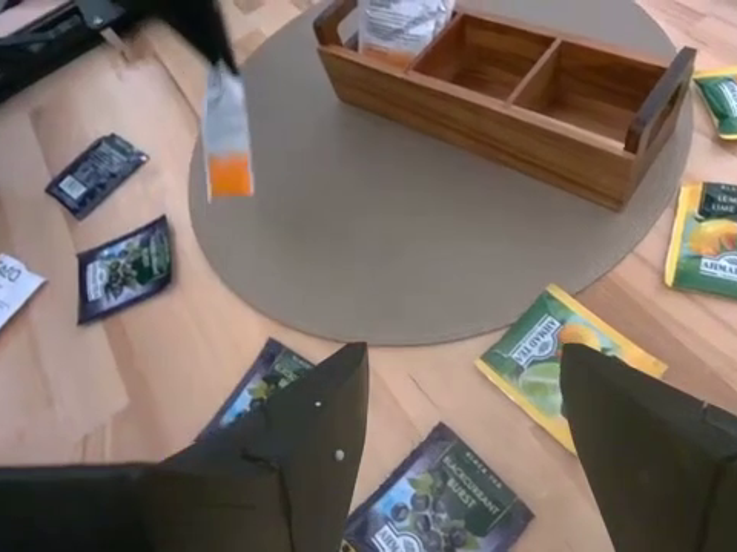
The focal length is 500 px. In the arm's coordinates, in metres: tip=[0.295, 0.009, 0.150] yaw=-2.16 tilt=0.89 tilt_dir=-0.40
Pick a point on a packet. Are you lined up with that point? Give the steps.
Packet: pixel (224, 137)
Spot straight below the gripper: (521, 472)
Error right in the image ≈ -0.152 m
Error up in the image ≈ 0.179 m
Image right, in the arm's axes = (cos(yaw), sin(yaw)) = (cos(-2.16), sin(-2.16)) = (-0.556, -0.831)
Image up, in the arm's axes = (-sin(yaw), cos(yaw)) = (0.831, -0.556)
Move = error right * image right + error up * image up = -0.152 * (-0.556, -0.831) + 0.179 * (0.831, -0.556) = (0.233, 0.027) m
Target = tip + move = (0.295, 0.009) + (0.233, 0.027) = (0.528, 0.036) m
Length of the move = sqrt(0.233^2 + 0.027^2) = 0.235 m
Lined up (within 0.02 m)? 0.235 >= 0.02, so no
